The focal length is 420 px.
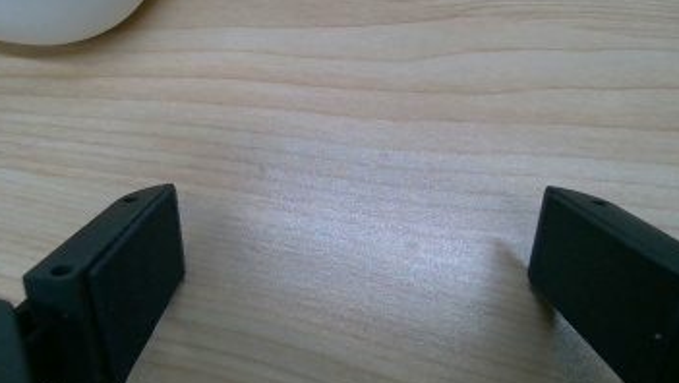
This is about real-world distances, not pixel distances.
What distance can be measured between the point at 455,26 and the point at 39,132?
0.131 m

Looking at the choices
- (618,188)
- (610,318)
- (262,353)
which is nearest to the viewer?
(610,318)

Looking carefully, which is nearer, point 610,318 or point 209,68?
point 610,318

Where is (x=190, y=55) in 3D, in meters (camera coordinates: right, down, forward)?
(-0.047, -0.043, 0.130)

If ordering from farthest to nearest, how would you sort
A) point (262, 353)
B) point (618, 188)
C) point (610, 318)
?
point (618, 188) > point (262, 353) > point (610, 318)

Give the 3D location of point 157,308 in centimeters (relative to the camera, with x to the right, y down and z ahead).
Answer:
(-3.4, 2.2, 7.8)

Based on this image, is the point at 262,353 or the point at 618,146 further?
the point at 618,146

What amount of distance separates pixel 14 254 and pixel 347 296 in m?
0.082

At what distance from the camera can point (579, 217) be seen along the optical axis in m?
0.077

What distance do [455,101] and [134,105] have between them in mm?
94

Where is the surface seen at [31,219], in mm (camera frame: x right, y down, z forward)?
(-78, 7, 103)

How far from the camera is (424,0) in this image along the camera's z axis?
0.145m

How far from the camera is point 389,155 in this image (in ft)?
0.380

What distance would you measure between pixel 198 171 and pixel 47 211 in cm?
3.9

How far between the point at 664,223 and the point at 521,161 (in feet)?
0.125

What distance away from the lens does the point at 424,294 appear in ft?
0.325

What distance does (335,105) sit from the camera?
0.403 feet

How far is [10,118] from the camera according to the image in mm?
117

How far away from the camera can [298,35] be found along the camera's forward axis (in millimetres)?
135

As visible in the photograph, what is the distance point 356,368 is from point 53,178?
0.092m

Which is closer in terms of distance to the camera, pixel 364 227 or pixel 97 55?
pixel 364 227

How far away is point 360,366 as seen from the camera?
0.091 metres

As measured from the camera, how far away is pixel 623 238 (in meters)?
0.069
